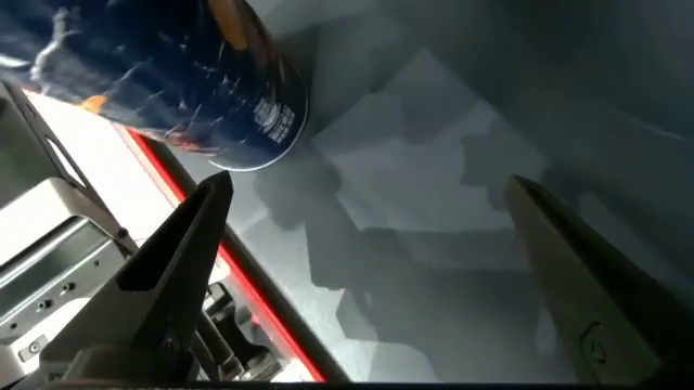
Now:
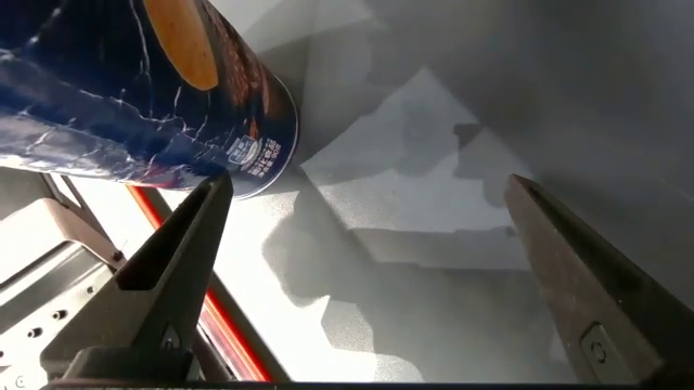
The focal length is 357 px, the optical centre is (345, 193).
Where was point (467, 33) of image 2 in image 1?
[464, 18]
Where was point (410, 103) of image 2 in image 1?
[412, 82]
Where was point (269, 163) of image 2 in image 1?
[285, 129]
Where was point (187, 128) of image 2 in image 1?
[226, 80]
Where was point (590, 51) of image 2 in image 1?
[575, 34]
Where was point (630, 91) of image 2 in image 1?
[611, 69]
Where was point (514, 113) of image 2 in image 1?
[507, 89]
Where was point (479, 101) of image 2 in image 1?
[475, 79]
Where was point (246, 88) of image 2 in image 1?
[266, 57]
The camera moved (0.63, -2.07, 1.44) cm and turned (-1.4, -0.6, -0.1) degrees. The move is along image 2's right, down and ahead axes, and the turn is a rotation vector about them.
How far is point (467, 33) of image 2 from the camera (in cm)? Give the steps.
In image 1: (464, 18)
Lens distortion: small
Without the rotation = (464, 18) rotated by (1.4, 0.6, 0.1) degrees = (470, 7)
Shift in y = 7 − 33 = -26 px
Pixels from centre = 7 − 193 = -186 px
Depth = (focal length × move down − pixels from centre × move ahead) / shift = (357 × (-2.07) − (-186) × 1.44) / (-26) = (-738.99 − (-267.84)) / (-26) = -471.15 / (-26) = 18.1 cm
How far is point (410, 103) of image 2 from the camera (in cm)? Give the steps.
In image 1: (412, 82)
Lens distortion: small
Without the rotation = (412, 82) rotated by (1.4, 0.6, 0.1) degrees = (417, 72)
Shift in y = 72 − 103 = -31 px
Pixels from centre = 72 − 193 = -121 px
Depth = (focal length × move down − pixels from centre × move ahead) / shift = (357 × (-2.07) − (-121) × 1.44) / (-31) = (-738.99 − (-174.24)) / (-31) = -564.75 / (-31) = 18.2 cm
